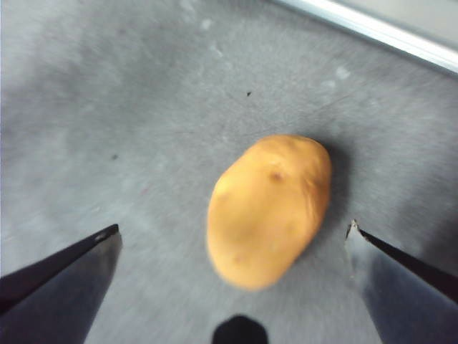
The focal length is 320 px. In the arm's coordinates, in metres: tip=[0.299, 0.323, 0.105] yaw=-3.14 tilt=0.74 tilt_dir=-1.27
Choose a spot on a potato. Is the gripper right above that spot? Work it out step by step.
Potato: at (270, 208)
Where the gripper would land: (252, 243)
Error right in the picture ≈ 0.010 m
Error up in the picture ≈ 0.018 m
Picture right, in the arm's axes = (cos(yaw), sin(yaw)) = (cos(-3.14), sin(-3.14)) = (-1.000, -0.002)
Picture up, in the arm's axes = (-sin(yaw), cos(yaw)) = (0.002, -1.000)
Move = error right × picture right + error up × picture up = 0.010 × (-1.000, -0.002) + 0.018 × (0.002, -1.000) = (-0.010, -0.018) m
New position = tip + move = (0.299, 0.323) + (-0.010, -0.018) = (0.289, 0.305) m
Distance to move = √((-0.010)² + (-0.018)²) = 0.021 m
Lined up (within 0.02 m)? 0.021 ≥ 0.02, so no
